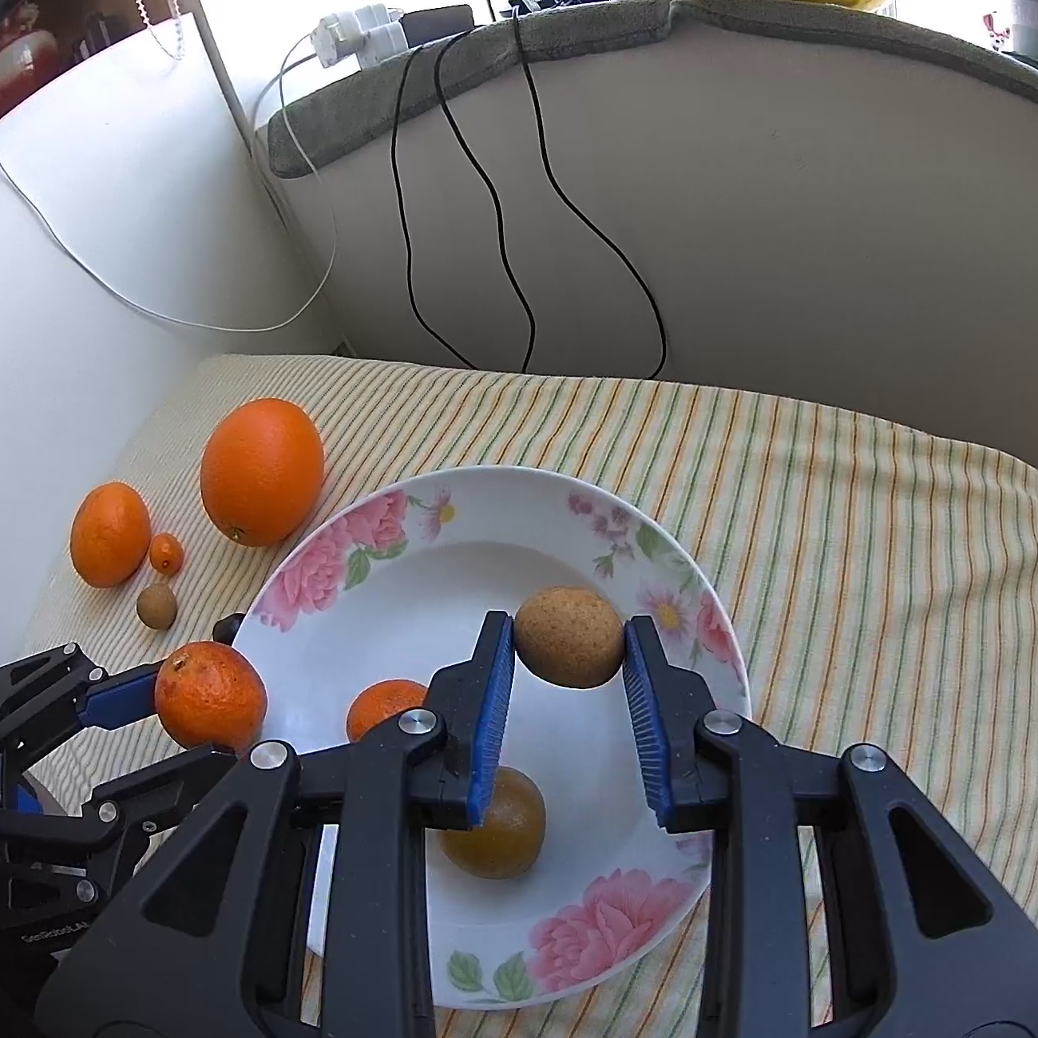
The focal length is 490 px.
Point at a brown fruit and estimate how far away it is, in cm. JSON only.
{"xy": [504, 849], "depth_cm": 10.2}
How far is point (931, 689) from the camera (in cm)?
12.2
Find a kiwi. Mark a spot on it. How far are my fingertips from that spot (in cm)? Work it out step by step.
Where the fingertips would meet: at (565, 640), depth: about 12.9 cm
Kiwi: at (570, 639), depth: about 10.6 cm
Ahead = object depth - fingertip depth = 10.6 - 12.9 = -2.3 cm
Right of the fingertips: about 0.1 cm
Down from the fingertips: about -0.7 cm
Total distance = sqrt(ahead^2 + right^2 + down^2) = sqrt((-2.3)^2 + 0.1^2 + (-0.7)^2) = 2.4 cm
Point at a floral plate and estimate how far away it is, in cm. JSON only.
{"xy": [393, 589], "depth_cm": 17.3}
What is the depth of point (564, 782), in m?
0.13
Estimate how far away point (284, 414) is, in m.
0.20
